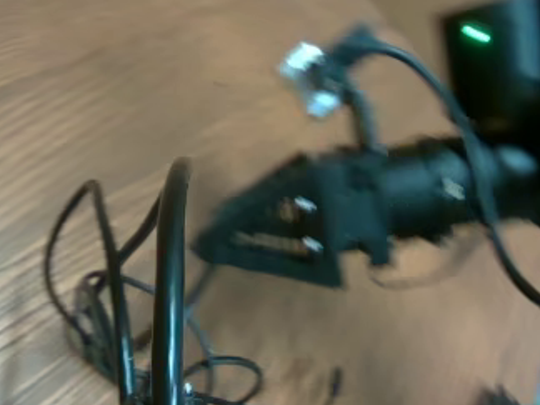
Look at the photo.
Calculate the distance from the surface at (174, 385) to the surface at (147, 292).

Around 30.8 cm

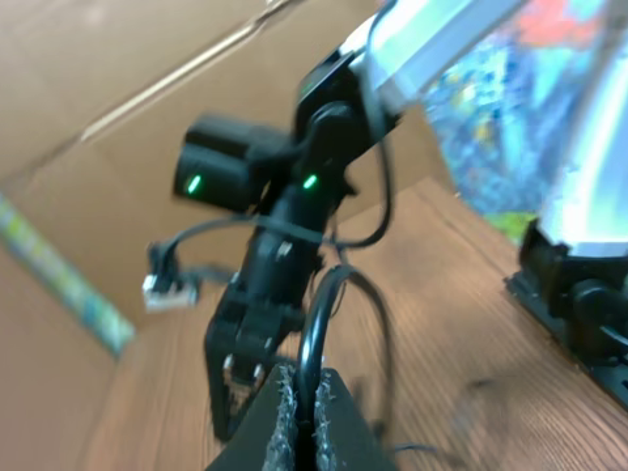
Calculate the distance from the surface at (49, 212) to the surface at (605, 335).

Around 92.8 cm

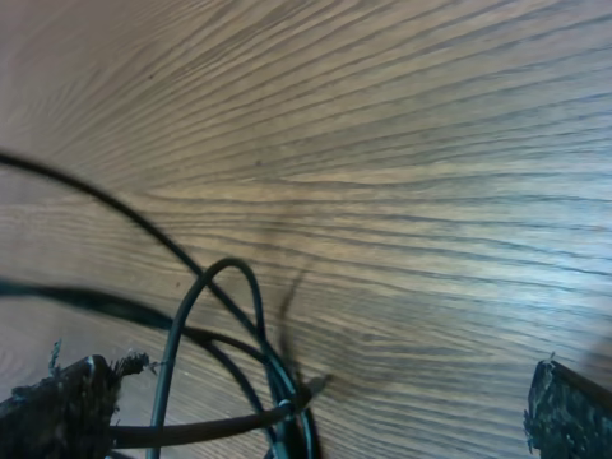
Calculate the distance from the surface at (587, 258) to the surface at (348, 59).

Around 13.7 cm

